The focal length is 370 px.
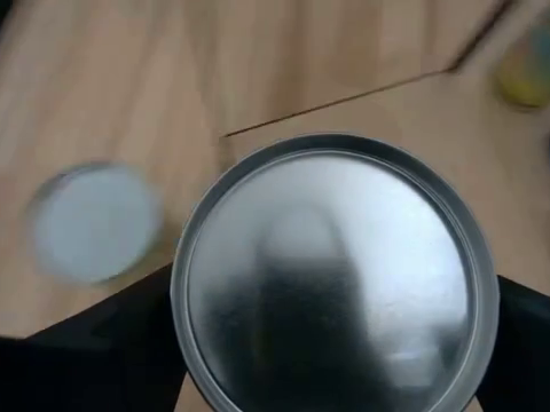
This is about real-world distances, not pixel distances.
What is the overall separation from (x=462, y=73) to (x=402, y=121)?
0.129 meters

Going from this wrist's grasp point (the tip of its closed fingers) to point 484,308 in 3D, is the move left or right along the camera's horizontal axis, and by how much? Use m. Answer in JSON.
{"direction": "right", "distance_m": 0.028}

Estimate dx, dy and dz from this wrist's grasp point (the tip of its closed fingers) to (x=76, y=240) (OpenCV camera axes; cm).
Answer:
(-11.8, -0.2, 8.6)

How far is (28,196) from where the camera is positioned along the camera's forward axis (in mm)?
293

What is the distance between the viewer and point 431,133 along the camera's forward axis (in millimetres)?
275

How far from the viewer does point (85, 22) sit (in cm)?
34.0

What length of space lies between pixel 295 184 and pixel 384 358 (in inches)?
1.68

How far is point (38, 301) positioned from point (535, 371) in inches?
11.85

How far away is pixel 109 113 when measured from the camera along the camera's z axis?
0.316 meters

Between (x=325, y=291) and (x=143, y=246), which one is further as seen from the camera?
(x=143, y=246)

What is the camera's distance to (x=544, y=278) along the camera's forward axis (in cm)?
24.6

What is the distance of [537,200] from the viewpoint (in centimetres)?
31.6

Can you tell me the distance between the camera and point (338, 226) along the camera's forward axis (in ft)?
0.277

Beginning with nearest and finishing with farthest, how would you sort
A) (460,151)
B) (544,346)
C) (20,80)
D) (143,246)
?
(544,346), (143,246), (460,151), (20,80)

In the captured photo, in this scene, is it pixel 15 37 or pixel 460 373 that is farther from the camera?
pixel 15 37

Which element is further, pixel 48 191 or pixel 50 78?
pixel 50 78

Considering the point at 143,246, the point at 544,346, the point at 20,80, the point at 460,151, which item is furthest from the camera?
the point at 20,80

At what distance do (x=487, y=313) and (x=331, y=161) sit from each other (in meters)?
0.047

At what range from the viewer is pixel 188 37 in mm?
343

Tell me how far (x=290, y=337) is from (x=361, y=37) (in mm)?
345

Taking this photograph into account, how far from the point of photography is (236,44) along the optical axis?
0.343 metres

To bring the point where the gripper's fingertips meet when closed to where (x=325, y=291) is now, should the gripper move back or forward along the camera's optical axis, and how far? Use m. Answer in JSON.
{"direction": "back", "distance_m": 0.028}

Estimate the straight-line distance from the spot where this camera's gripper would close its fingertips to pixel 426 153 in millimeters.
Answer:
196

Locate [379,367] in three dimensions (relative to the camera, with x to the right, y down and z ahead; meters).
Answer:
(0.022, 0.034, 0.075)

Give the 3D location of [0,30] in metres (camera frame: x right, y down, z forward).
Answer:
(-0.237, -0.152, 0.332)

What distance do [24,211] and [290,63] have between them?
250 mm

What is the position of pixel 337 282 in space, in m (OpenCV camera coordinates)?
(0.014, 0.017, 0.081)
